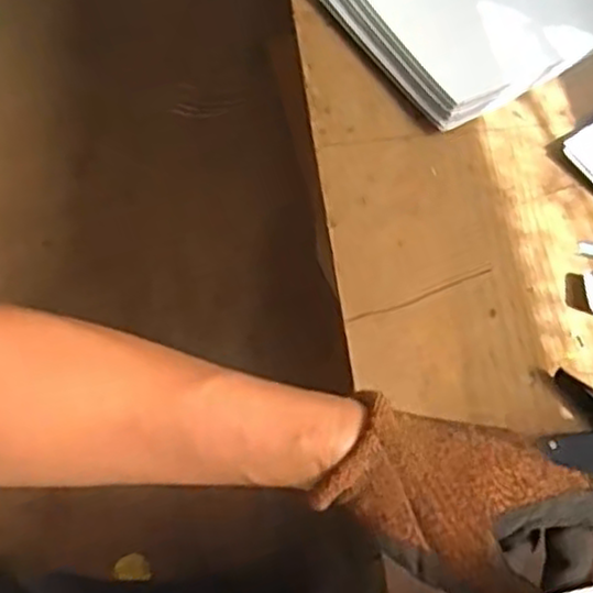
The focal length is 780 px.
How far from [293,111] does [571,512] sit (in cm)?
154.4

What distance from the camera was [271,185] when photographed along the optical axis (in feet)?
5.91

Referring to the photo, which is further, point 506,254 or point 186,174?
point 186,174

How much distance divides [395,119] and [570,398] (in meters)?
0.29

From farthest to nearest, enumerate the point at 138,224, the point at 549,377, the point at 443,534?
the point at 138,224, the point at 549,377, the point at 443,534

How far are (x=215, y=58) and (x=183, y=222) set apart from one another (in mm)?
413

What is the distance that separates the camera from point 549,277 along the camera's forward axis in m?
0.61

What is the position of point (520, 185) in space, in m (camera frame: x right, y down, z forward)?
(0.195, -0.096, 0.650)

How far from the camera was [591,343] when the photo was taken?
58.6 cm

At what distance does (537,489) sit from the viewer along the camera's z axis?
340mm

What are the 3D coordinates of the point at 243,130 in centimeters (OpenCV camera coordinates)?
(-12.3, -39.7, 184.4)

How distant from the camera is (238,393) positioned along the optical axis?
1.179 feet

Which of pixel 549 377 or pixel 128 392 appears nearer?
pixel 128 392

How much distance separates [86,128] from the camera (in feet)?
6.25

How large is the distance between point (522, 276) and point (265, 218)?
48.03 inches

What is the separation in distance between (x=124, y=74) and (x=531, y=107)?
1.43 metres

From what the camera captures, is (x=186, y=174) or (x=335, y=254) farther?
(x=186, y=174)

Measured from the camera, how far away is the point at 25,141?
6.180 ft

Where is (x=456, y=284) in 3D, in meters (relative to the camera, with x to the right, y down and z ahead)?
(0.127, -0.010, 0.610)

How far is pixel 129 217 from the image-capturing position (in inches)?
73.00

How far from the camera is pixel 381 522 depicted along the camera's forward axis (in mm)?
344

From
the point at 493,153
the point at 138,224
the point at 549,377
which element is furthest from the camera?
the point at 138,224

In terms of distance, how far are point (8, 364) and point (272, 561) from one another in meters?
1.05
